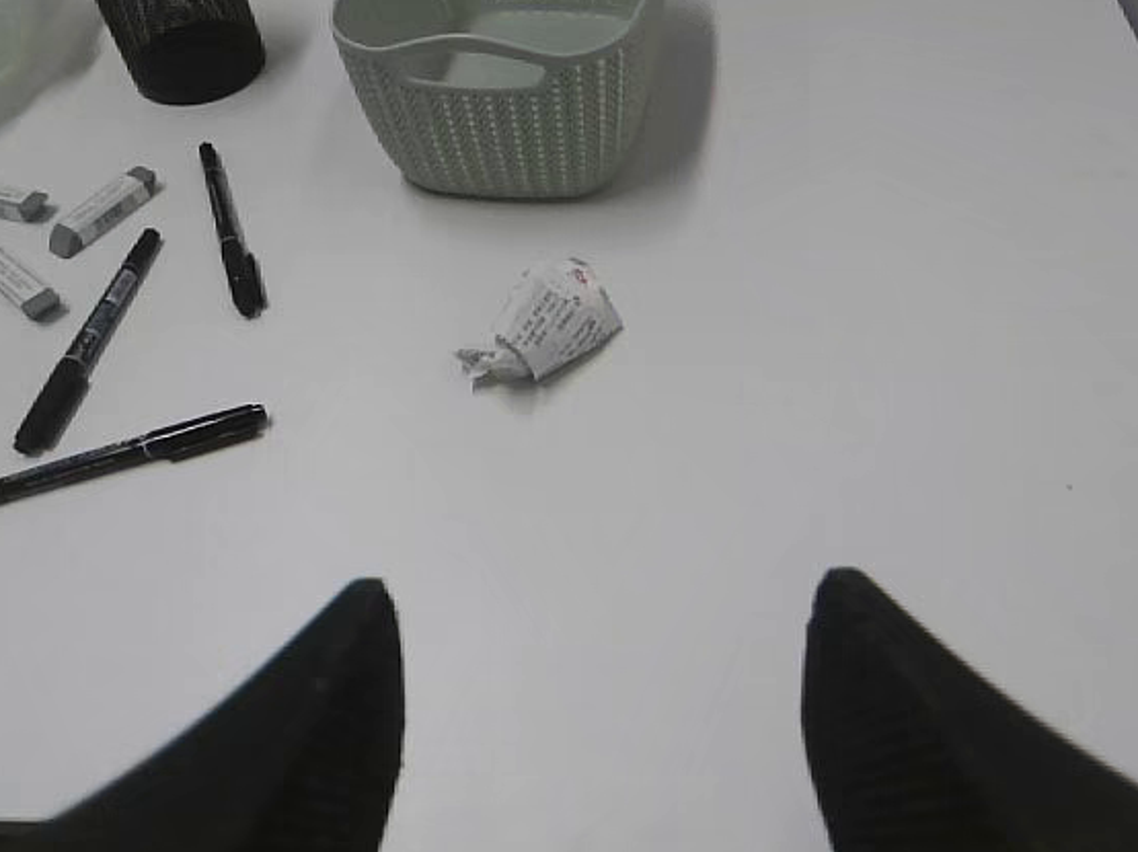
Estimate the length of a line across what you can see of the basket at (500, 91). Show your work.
True size: about 13.6 cm
Edge pixels: (358, 93), (646, 93)
Size in pixels = 646 - 358 = 288 px
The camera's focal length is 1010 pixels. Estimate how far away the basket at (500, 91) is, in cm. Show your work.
Depth = focal length * true size / size in pixels = 1010 * 13.6 / 288 = 47.7 cm
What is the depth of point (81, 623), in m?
0.38
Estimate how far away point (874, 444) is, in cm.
41.0
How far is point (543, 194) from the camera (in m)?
0.51
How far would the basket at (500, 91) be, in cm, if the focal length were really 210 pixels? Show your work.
Depth = focal length * true size / size in pixels = 210 * 13.6 / 288 = 9.9 cm
